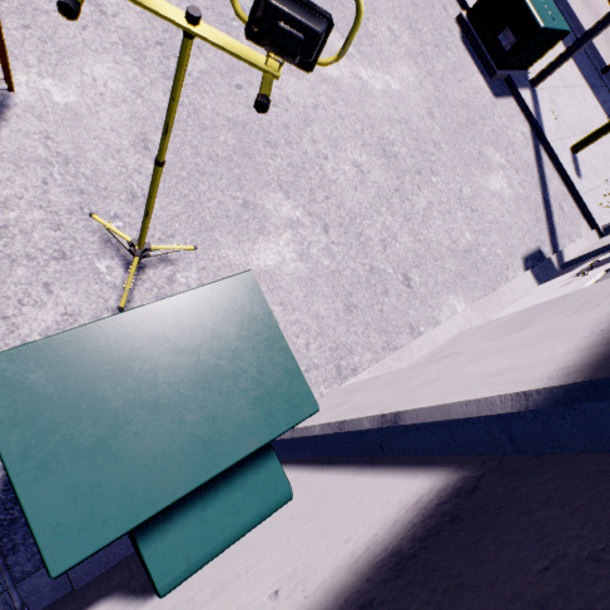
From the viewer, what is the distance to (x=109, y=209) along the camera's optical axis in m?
3.67

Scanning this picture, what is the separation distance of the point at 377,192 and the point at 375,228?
0.59 metres

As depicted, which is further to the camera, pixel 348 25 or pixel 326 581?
pixel 348 25

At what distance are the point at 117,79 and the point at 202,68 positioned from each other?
3.27ft

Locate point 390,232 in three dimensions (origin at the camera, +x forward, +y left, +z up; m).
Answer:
(5.16, -1.13, 0.95)

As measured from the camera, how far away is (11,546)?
2.71 metres

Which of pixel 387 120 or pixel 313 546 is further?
pixel 387 120

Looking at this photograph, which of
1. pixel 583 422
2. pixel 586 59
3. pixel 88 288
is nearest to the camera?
pixel 583 422

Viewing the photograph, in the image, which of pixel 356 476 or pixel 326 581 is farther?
pixel 356 476

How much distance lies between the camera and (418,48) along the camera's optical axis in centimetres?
699

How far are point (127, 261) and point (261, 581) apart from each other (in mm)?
2876

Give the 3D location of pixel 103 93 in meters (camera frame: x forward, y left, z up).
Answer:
(4.01, 1.96, 2.07)

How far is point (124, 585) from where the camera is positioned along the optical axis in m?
2.25

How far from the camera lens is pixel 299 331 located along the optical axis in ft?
13.5

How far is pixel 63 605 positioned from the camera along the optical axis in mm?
2466

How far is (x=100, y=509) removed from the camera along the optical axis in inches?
65.4

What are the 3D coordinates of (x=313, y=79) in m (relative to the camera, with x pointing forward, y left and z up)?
(5.46, -0.14, 3.10)

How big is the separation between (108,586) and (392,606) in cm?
207

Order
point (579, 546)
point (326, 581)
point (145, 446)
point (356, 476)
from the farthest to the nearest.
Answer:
point (356, 476)
point (145, 446)
point (326, 581)
point (579, 546)

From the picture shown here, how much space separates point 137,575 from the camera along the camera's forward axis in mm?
2302

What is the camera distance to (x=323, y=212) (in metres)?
4.77

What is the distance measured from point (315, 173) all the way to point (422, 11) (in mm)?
5208

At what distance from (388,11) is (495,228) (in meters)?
4.29
